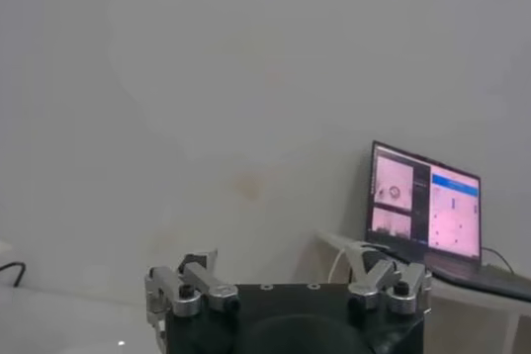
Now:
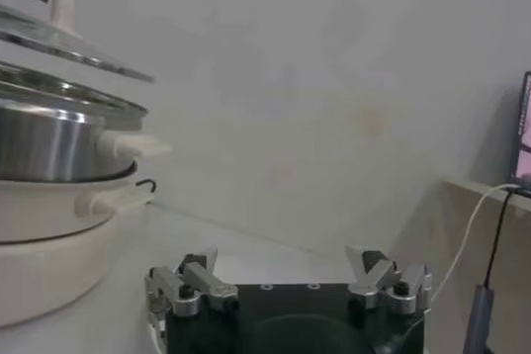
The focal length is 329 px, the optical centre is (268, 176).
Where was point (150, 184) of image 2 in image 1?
[18, 267]
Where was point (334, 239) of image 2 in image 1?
hidden
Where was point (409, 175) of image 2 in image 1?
[288, 233]
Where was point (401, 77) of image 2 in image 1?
[273, 147]
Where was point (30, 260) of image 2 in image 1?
out of view
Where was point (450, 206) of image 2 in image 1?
[323, 259]
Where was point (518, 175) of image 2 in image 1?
[374, 228]
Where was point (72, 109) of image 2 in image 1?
out of view
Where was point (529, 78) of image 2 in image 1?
[376, 146]
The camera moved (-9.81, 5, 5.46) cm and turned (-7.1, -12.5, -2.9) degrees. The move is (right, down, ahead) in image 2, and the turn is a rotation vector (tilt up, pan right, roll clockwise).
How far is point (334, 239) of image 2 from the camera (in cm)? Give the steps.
In image 1: hidden, so can't triangulate
Depth by eye ~ 73.6 cm
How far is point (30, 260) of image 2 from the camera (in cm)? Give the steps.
In image 1: out of view, so can't triangulate
Depth by eye ~ 27.9 cm
